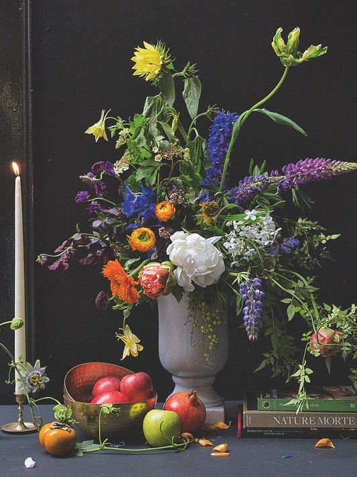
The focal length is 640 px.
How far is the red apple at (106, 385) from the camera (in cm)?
102.1
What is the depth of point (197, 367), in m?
1.08
